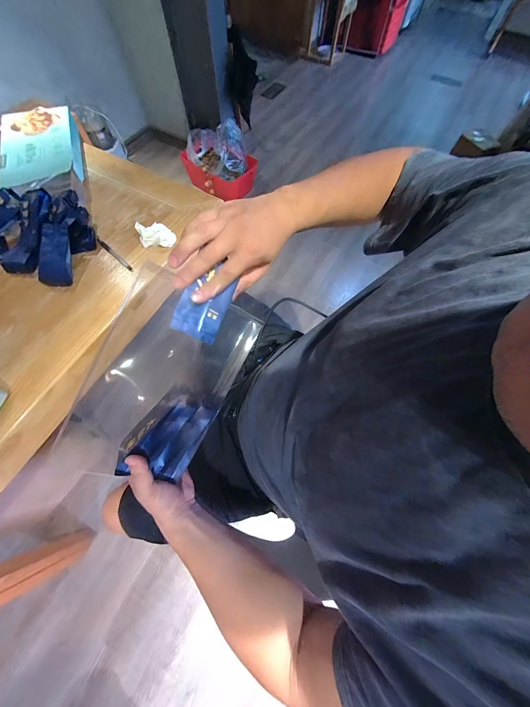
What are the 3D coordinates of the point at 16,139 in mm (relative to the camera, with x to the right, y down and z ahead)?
(-695, -597, 674)

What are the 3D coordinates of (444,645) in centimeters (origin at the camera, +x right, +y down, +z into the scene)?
(10.1, 16.5, 13.6)

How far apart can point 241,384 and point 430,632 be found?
36.4 centimetres

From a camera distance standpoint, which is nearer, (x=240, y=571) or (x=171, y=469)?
(x=240, y=571)

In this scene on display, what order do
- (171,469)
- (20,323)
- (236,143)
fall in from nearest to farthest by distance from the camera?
(171,469)
(20,323)
(236,143)

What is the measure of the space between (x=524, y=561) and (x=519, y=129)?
2.892 meters

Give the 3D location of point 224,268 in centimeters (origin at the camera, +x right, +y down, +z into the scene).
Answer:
(-4.6, -9.5, 27.2)

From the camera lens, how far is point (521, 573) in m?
0.117

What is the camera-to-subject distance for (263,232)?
11.14 inches

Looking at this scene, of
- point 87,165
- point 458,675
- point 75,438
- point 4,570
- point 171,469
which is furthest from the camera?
point 75,438

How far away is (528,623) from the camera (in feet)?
0.372

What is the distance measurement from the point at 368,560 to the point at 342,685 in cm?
12.5

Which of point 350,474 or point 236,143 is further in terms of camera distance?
point 236,143

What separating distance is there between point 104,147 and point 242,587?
98.49 inches

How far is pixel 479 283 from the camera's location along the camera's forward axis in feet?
0.614

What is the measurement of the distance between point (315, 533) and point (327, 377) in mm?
156

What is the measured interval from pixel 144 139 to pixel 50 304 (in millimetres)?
2406

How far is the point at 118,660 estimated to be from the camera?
2.643 ft

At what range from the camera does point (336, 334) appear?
1.020 ft

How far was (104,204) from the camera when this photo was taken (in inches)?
25.88

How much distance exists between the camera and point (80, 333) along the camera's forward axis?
50.2 centimetres

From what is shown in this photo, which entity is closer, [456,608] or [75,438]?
[456,608]

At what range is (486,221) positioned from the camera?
8.23 inches
